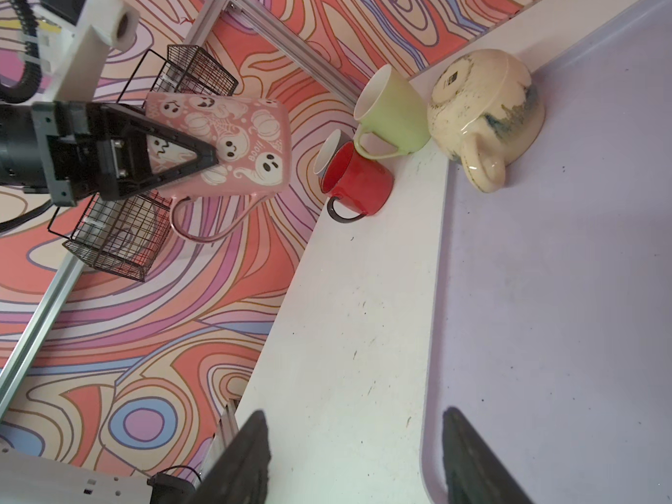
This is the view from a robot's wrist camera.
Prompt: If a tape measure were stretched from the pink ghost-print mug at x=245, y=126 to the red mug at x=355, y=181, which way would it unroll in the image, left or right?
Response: right

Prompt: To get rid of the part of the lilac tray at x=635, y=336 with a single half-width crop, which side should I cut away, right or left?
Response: right

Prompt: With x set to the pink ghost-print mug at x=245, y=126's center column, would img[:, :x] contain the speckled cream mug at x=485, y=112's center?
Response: no

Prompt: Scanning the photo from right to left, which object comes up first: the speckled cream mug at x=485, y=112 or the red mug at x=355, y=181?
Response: the speckled cream mug

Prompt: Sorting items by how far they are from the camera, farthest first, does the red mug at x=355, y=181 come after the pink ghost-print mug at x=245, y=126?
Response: no

